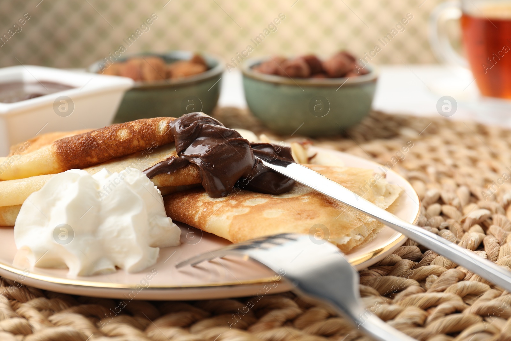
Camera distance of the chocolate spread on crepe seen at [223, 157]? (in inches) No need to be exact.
13 in.
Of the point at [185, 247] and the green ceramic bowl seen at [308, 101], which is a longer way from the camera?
That would be the green ceramic bowl seen at [308, 101].
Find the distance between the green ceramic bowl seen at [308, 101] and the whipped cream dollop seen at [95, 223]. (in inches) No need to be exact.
About 10 in, straight-line.
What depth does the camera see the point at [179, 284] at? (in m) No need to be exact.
0.28 m, roughly.
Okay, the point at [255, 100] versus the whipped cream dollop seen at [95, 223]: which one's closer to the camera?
The closer one is the whipped cream dollop seen at [95, 223].
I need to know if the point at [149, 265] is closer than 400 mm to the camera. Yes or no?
Yes
